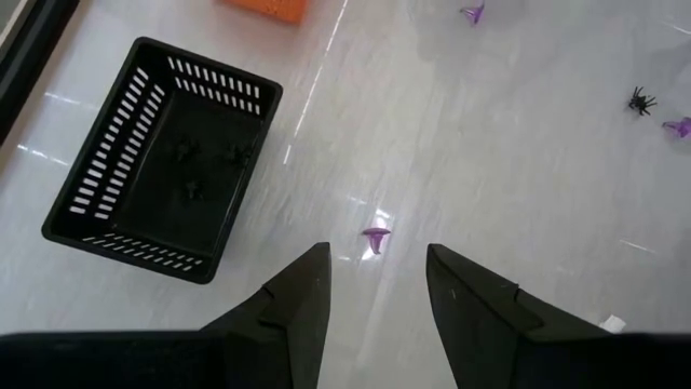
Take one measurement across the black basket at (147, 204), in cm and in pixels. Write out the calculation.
Real span ≈ 15.5 cm
Edge pixels: (124, 261), (201, 56)
Span in pixels = √((201 − 124)² + (261 − 56)²) = 219 px
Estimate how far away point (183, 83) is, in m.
0.289
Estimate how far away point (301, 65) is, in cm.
32.8
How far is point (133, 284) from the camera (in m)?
0.276
